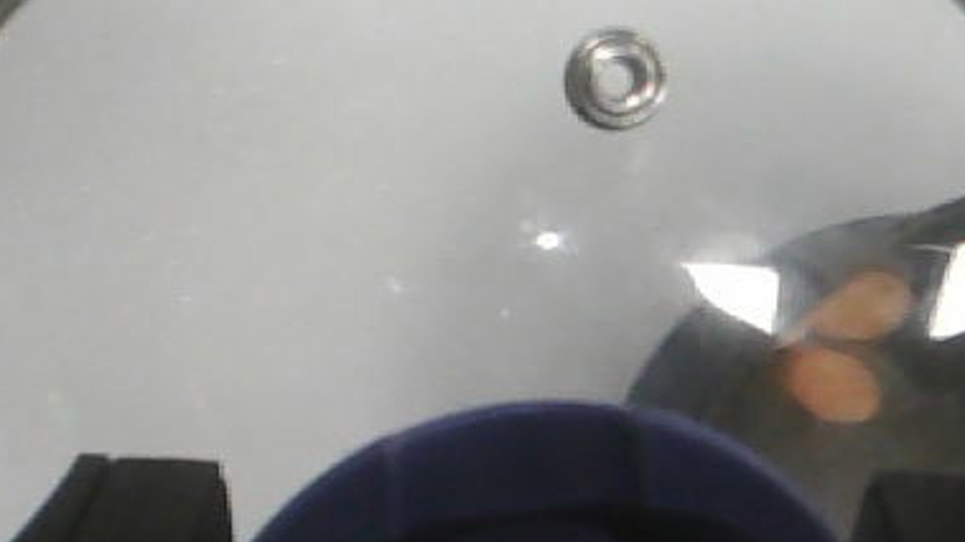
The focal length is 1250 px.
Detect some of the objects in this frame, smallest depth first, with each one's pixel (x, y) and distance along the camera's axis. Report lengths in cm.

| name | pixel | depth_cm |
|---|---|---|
| orange food piece | [872, 304] | 27.0 |
| orange food piece | [833, 385] | 27.5 |

